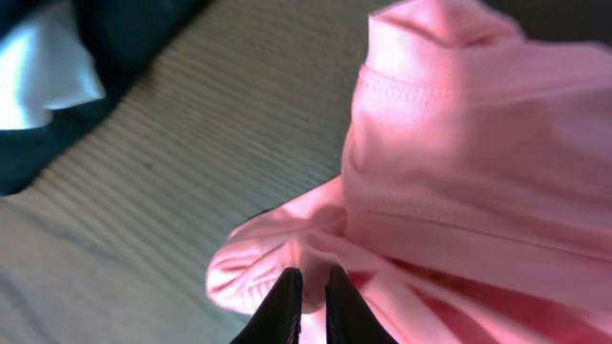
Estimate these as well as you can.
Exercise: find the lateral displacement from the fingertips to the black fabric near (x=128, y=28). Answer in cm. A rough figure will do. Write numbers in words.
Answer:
left seven centimetres
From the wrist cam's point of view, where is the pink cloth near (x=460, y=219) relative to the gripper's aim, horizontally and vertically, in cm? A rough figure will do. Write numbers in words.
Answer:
right five centimetres, then up one centimetre
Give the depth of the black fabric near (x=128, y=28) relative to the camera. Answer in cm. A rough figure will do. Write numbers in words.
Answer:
twelve centimetres
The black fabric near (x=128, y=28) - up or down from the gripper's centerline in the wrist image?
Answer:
up
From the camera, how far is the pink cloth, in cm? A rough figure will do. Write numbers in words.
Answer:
ten centimetres
